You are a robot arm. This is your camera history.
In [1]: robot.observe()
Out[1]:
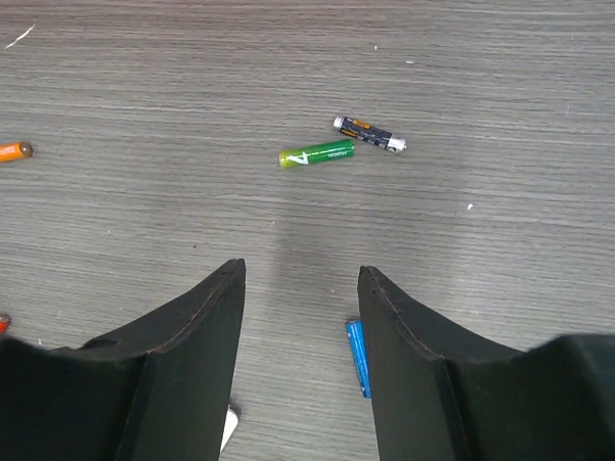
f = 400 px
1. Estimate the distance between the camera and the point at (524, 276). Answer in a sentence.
The depth is 8.7 in.
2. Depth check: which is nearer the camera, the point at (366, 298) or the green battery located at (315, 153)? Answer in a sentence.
The point at (366, 298) is nearer the lens.
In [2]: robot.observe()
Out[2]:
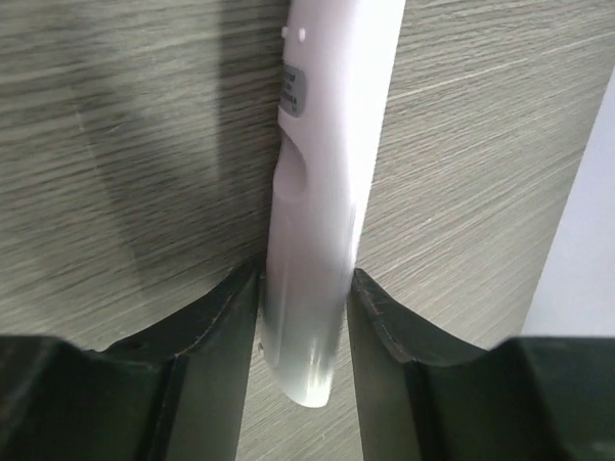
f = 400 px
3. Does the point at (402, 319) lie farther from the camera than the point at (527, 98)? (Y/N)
N
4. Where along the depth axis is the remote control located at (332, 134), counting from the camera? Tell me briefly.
Roughly 4.4 in from the viewpoint.
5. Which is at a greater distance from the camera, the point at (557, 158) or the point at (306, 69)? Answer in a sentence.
The farther one is the point at (557, 158).
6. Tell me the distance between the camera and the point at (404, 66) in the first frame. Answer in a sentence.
I'd estimate 9.1 in.
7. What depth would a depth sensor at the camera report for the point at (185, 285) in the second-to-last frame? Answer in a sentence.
Its depth is about 9.6 in.
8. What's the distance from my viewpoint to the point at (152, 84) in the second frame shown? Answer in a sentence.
That's 4.1 in.
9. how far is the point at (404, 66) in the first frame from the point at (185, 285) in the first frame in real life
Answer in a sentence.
I'd say 7.3 in.
